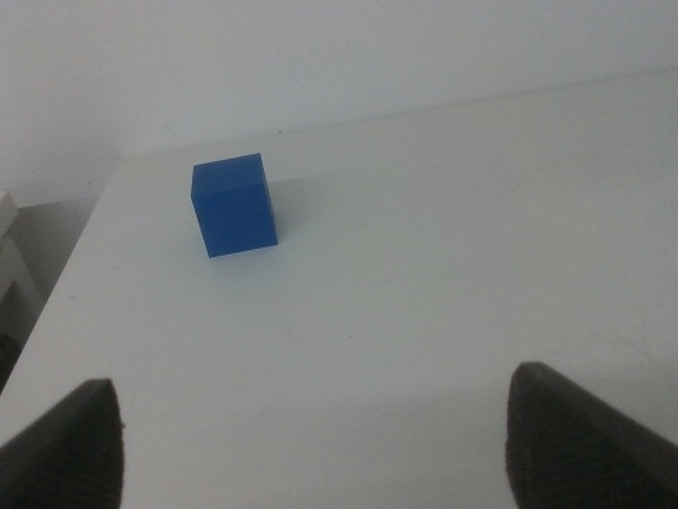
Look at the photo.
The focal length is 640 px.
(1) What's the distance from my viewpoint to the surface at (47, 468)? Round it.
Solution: about 9 centimeters
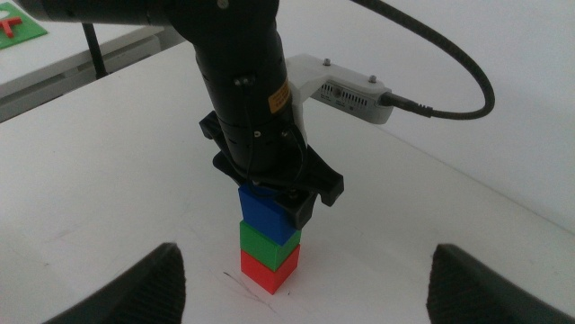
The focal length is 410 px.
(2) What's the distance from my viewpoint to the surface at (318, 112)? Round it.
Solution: about 74 centimeters
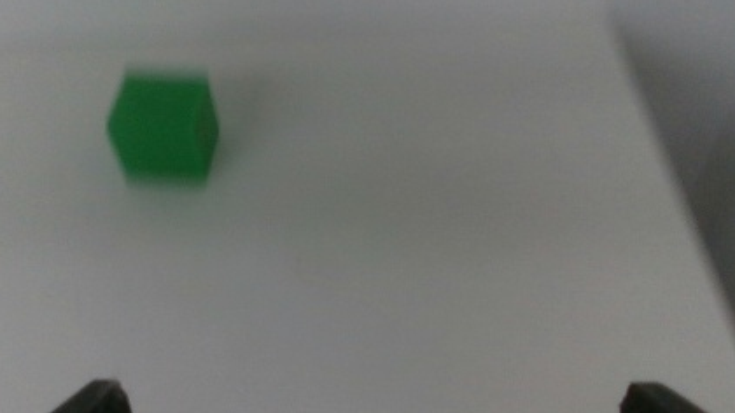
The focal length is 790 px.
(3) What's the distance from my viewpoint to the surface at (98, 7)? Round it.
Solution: about 57 centimeters
